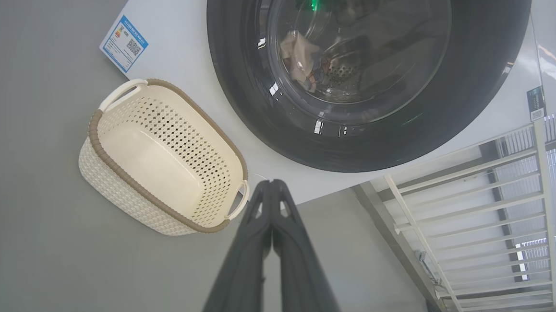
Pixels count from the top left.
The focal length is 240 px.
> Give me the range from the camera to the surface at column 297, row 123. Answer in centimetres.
44.2 cm
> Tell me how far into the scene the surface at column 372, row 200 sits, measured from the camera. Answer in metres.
1.550 m
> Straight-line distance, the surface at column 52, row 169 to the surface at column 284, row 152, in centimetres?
38.6 cm
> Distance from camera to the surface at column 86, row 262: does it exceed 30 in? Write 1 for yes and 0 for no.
0
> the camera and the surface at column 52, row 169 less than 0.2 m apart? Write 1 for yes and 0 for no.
0
